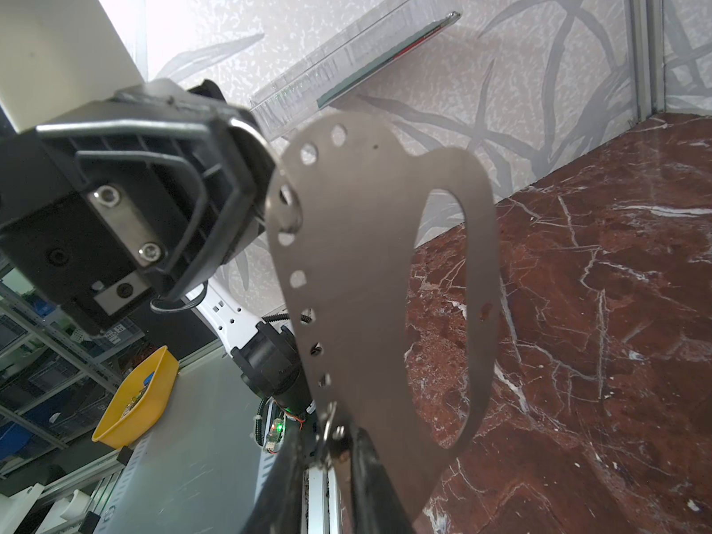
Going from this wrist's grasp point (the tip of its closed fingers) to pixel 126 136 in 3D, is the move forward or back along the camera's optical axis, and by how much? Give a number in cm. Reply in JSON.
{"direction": "back", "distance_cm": 2.3}

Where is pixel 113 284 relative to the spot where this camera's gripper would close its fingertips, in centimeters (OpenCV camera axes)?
(-8.5, -4.5, 1.6)

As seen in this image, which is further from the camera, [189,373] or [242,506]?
[189,373]

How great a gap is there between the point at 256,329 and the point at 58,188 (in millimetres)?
339

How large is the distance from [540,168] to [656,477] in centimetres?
57.9

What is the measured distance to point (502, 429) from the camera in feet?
1.100

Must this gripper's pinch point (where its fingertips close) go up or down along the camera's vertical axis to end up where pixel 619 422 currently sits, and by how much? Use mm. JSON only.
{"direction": "down", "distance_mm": 80}

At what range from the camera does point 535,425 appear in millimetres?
325

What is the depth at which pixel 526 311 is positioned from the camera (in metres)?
0.429

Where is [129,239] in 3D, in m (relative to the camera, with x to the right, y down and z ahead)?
(-0.081, -0.009, 0.099)

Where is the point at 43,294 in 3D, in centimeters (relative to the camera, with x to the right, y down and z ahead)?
(-10.9, 0.9, 9.3)

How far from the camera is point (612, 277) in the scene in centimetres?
40.9

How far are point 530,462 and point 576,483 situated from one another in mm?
34

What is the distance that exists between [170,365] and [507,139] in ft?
3.116

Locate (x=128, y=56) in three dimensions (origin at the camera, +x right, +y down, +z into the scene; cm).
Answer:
(-9.2, -7.9, 11.2)

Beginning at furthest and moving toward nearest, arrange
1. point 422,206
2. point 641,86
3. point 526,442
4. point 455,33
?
point 641,86
point 455,33
point 526,442
point 422,206

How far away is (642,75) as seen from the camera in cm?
62.0

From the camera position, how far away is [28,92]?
9.3 centimetres

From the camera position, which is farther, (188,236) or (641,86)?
(641,86)

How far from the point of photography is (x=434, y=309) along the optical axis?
0.510 metres

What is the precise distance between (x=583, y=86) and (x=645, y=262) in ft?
1.321

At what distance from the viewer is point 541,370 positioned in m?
0.364

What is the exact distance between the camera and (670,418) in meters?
0.287

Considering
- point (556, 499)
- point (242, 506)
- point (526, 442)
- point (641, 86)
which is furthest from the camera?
point (641, 86)

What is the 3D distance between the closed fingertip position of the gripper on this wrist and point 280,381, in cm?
32.8

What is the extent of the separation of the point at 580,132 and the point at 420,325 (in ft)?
1.715
